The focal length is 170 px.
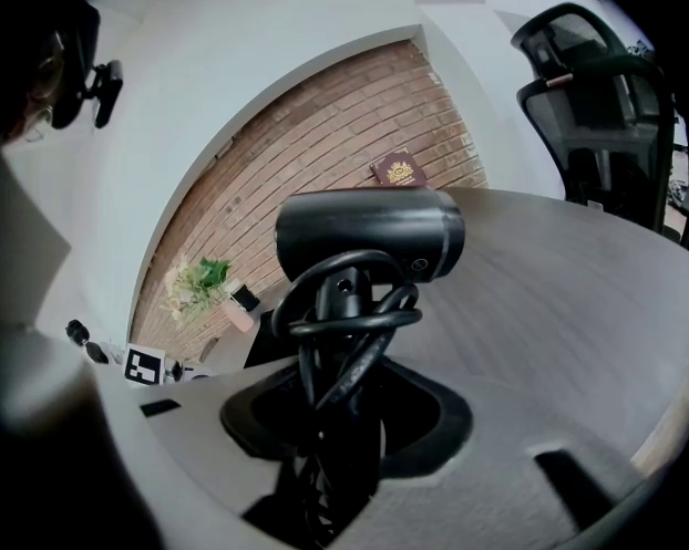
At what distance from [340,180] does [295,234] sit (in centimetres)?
65.5

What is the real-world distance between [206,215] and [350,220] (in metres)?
1.000

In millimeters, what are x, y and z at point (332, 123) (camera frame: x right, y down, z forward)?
(-47, -611, 530)

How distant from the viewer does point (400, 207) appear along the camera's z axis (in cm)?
9.2

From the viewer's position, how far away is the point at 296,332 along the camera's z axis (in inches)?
3.20

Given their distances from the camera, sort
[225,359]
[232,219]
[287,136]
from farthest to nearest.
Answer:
[232,219] > [287,136] > [225,359]

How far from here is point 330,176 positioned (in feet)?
2.075

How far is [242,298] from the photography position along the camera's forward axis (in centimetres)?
69.8

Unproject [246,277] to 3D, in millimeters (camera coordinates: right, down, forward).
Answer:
(-554, 14, 865)

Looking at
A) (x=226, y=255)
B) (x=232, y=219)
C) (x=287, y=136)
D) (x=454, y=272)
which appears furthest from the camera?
(x=226, y=255)

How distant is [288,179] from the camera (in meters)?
0.640

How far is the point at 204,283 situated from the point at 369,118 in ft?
2.822

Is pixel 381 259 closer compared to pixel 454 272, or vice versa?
pixel 381 259

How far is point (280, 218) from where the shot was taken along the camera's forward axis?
99 mm

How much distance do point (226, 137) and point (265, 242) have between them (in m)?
0.512

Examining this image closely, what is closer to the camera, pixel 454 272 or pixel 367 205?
pixel 367 205

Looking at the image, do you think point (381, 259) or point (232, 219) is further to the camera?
point (232, 219)

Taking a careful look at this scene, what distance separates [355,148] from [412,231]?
68.8cm

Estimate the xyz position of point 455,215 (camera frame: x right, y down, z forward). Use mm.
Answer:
(70, -37, 90)

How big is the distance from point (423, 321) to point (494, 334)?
0.278 ft

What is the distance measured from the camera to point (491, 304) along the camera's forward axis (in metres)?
0.154

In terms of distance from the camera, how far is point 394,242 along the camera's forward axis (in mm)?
93

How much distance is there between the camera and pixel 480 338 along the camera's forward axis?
136 millimetres
